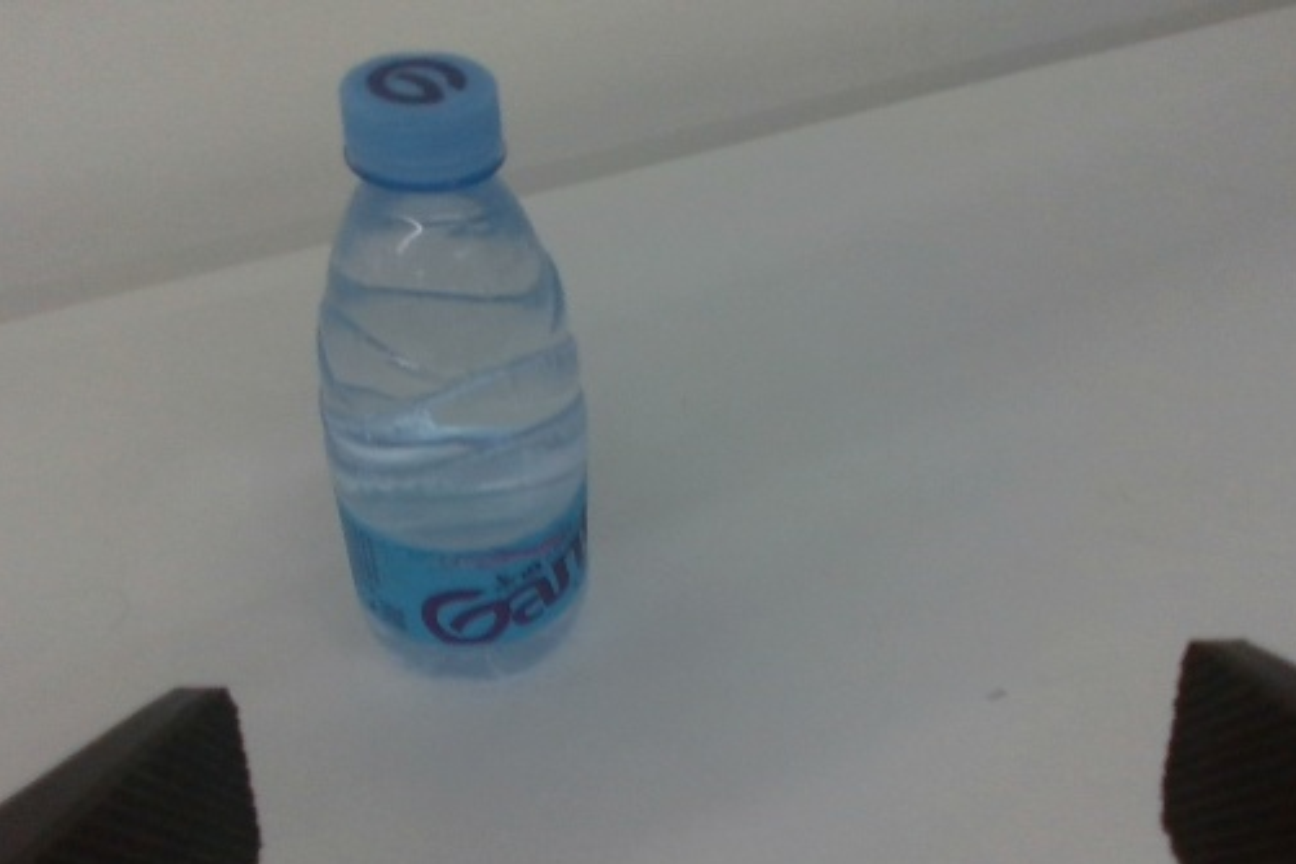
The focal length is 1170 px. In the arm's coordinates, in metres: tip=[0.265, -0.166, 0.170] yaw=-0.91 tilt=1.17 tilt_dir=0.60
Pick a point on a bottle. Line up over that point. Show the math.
Bottle: pixel (448, 353)
Spot straight below the gripper: below the picture
Gap right in the picture ≈ -0.042 m
Gap up in the picture ≈ 0.138 m
Picture right, in the arm's axes = (cos(yaw), sin(yaw)) = (cos(-0.91), sin(-0.91)) = (0.614, -0.790)
Picture up, in the arm's axes = (-sin(yaw), cos(yaw)) = (0.790, 0.614)
Move = gap right × picture right + gap up × picture up = -0.042 × (0.614, -0.790) + 0.138 × (0.790, 0.614) = (0.083, 0.118) m
New position = tip + move = (0.265, -0.166) + (0.083, 0.118) = (0.348, -0.048) m
Length of the move = √(0.083² + 0.118²) = 0.144 m
Lined up before moving (within 0.02 m)? 0.144 ≥ 0.02, so no
